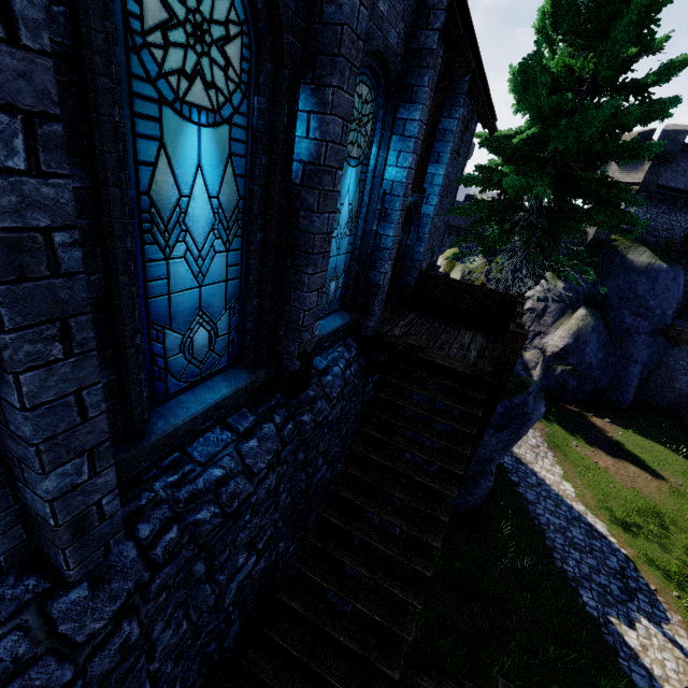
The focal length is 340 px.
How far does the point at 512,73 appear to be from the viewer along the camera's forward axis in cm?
1293

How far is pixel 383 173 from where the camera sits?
6.02 metres

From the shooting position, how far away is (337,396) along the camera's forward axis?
6.27m

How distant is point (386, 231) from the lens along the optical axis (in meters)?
6.70

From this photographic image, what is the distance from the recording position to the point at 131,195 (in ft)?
8.25

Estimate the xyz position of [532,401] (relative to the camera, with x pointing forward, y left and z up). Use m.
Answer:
(10.87, -5.96, -1.82)

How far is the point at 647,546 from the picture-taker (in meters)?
13.9

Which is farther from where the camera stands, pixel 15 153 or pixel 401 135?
pixel 401 135

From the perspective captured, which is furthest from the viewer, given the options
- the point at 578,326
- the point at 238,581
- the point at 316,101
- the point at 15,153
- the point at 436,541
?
the point at 578,326

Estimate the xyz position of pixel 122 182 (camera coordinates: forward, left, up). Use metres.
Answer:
(2.35, 1.52, 1.11)

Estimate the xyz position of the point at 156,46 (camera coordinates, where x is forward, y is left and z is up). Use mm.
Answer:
(2334, 1273, 2017)

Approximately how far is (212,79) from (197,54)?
189 mm

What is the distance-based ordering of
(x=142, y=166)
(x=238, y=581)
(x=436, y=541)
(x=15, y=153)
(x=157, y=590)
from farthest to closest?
(x=436, y=541)
(x=238, y=581)
(x=157, y=590)
(x=142, y=166)
(x=15, y=153)

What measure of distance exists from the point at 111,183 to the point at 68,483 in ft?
6.48

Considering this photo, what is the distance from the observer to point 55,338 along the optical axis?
1.91 m

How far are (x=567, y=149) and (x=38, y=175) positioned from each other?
11581 millimetres

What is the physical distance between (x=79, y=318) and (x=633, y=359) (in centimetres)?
3044

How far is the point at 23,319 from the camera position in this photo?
5.74ft

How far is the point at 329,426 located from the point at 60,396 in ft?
15.0

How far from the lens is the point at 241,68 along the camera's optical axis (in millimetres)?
2980

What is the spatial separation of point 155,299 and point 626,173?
33.5m

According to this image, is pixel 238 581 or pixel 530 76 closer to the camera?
pixel 238 581

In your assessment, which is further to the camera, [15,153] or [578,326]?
[578,326]
